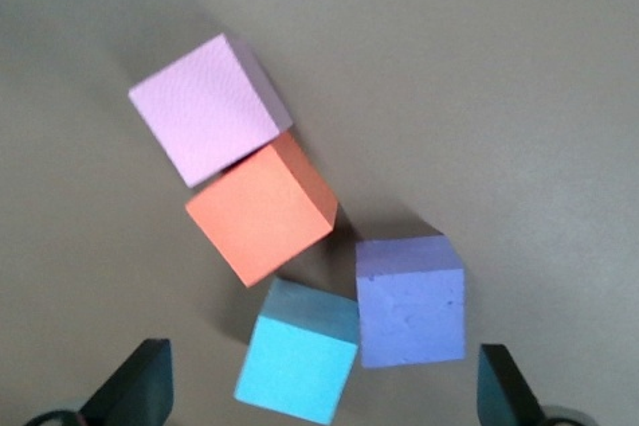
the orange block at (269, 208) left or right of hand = left
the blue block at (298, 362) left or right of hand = left
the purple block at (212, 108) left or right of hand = left
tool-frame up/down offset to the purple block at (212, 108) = up by 3in
